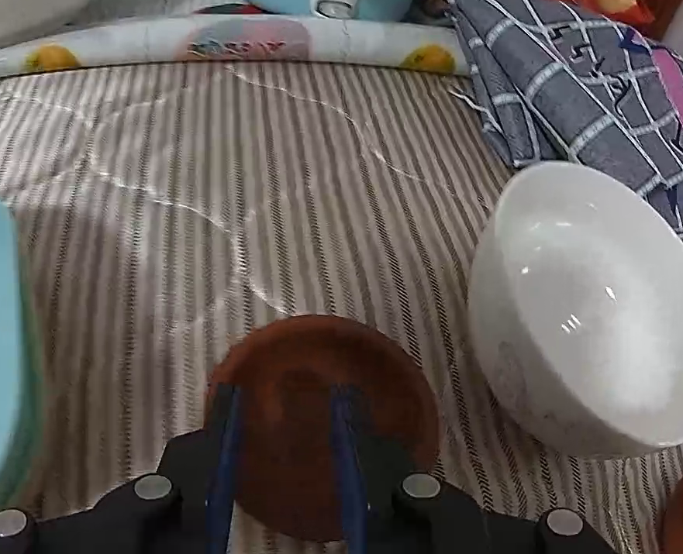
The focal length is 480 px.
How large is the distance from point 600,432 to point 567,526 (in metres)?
0.072

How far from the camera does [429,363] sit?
0.190m

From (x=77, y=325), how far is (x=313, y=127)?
0.162 metres

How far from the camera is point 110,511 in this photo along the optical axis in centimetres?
6.5

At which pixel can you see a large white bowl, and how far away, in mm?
[594,311], 201 mm

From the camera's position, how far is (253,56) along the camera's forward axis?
0.893 feet

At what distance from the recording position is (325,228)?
0.217m

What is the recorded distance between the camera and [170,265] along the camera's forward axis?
0.188m

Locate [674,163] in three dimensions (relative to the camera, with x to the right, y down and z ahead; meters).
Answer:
(0.252, -0.083, 0.285)

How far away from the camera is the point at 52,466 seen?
0.439 feet

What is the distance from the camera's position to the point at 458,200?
24.8 centimetres

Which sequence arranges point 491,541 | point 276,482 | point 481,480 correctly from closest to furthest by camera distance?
point 491,541, point 276,482, point 481,480

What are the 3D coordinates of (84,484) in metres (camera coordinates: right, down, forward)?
(-0.085, 0.072, 0.134)

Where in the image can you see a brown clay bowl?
[331,373]

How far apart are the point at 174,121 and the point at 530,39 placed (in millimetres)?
215

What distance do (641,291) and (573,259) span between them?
0.038 m

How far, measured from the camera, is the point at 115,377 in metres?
0.158

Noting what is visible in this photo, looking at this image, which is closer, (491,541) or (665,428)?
(491,541)

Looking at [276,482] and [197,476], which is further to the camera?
[276,482]

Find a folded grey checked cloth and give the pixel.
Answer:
[603,101]
